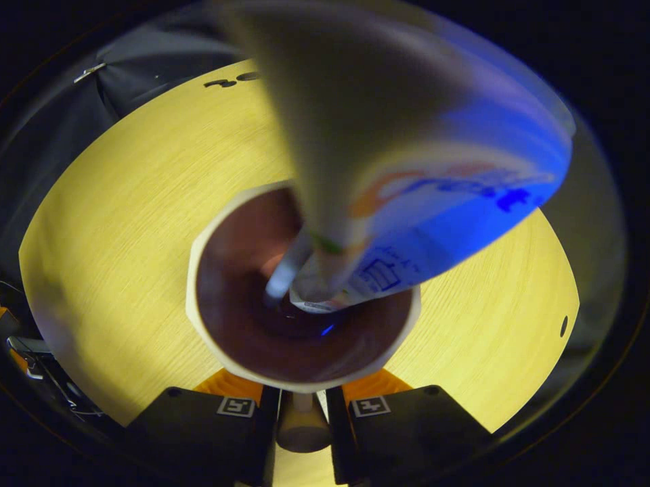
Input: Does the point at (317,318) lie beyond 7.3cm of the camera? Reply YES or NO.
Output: YES
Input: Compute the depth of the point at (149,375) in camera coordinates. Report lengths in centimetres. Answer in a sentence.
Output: The point at (149,375) appears at a camera distance of 11.1cm.
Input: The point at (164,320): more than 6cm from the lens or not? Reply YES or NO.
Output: YES
